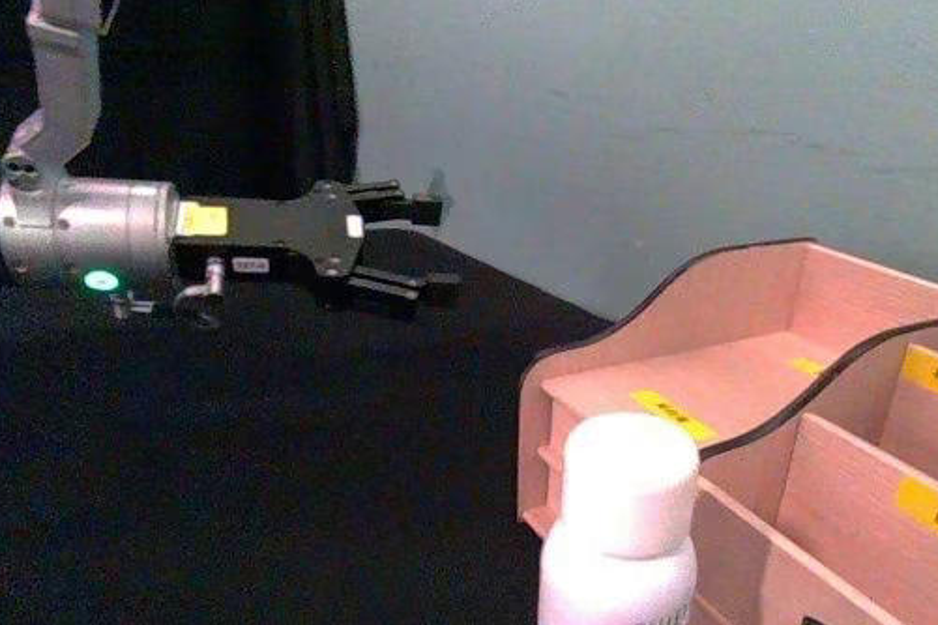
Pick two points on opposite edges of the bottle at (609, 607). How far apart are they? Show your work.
Physical span ~ 4.0 cm
Edges: (540, 603), (688, 613)
Span in the image = sqrt((688 - 540)**2 + (613 - 603)**2) = 148 px
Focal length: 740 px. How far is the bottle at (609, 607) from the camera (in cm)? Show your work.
Depth = focal length * physical span / span in the image = 740 * 4.0 / 148 = 20.0 cm
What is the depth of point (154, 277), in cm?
38.0
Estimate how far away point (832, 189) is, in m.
0.473
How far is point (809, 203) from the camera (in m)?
0.487
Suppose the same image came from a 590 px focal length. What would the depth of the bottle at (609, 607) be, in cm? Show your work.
Depth = focal length * physical span / span in the image = 590 * 4.0 / 148 = 15.9 cm
